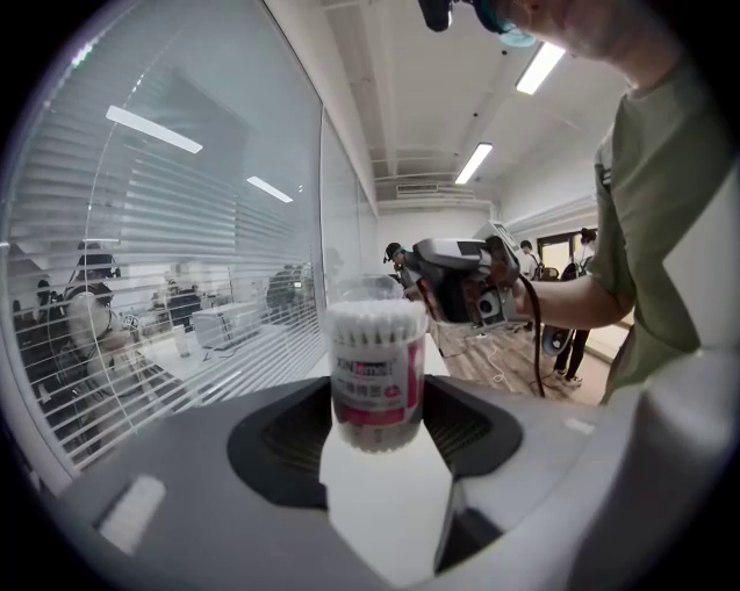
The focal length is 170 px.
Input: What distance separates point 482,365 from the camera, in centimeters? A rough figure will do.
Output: 175 centimeters
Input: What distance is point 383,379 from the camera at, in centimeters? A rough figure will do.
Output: 7 centimeters
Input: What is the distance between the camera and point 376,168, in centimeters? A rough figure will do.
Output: 306 centimeters
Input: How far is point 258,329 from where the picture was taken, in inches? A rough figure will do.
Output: 19 inches
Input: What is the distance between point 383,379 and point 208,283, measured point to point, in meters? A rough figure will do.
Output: 0.47 meters
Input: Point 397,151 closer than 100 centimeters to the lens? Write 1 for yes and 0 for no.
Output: 0
